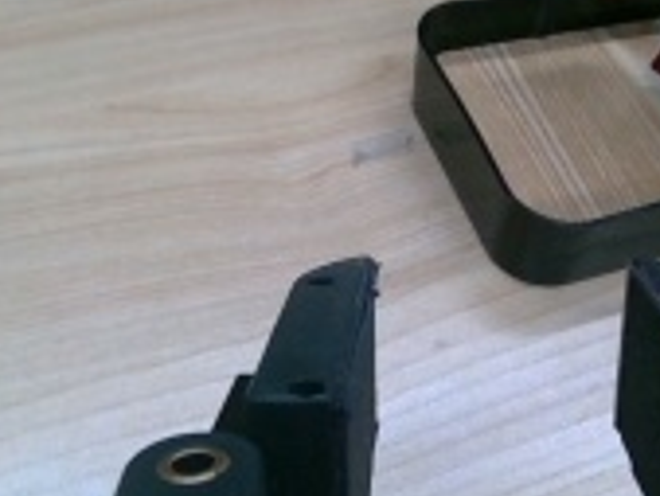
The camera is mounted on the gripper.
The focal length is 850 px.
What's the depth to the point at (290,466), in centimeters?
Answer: Around 7.6 cm
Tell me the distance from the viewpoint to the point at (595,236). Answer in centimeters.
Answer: Around 22.7 cm
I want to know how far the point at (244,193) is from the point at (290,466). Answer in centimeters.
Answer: Around 19.2 cm
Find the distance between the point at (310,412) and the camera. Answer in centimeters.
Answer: Around 7.5 cm
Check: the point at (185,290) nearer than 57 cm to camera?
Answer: Yes
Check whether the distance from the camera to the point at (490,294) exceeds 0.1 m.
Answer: Yes
